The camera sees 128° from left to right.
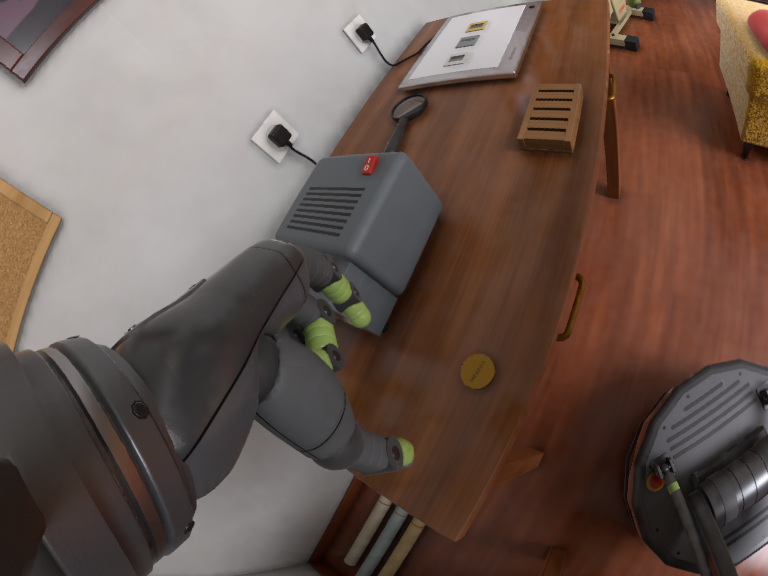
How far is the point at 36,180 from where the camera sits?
1.049ft

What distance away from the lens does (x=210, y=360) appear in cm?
7.3

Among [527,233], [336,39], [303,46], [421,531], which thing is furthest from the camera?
[421,531]

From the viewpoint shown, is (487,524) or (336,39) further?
(487,524)

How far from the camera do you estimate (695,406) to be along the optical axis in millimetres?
519

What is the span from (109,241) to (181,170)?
18.0cm

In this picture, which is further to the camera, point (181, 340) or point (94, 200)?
point (94, 200)

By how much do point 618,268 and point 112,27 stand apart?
146.3cm

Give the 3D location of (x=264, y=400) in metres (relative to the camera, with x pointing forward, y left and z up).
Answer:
(0.091, 0.034, -0.032)

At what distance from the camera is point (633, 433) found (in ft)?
2.473

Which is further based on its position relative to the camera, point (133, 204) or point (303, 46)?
point (303, 46)

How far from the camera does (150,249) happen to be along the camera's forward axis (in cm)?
50.7

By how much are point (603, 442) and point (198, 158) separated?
1234 mm

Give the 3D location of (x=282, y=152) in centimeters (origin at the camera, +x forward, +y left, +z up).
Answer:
(65.3, 21.1, 28.1)

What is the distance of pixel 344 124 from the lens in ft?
2.496

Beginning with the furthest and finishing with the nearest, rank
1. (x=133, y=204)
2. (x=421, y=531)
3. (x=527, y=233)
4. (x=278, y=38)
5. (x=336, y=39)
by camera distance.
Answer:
1. (x=421, y=531)
2. (x=336, y=39)
3. (x=278, y=38)
4. (x=133, y=204)
5. (x=527, y=233)

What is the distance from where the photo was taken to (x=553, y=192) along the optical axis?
0.396 meters

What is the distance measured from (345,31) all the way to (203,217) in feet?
1.833

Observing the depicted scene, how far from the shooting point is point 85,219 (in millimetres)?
404

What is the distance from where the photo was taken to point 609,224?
3.442 ft

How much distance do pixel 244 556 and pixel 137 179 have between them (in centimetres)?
109.0

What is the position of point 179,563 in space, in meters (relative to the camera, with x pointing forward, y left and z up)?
(0.615, 0.571, -0.770)

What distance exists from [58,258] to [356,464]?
593 millimetres
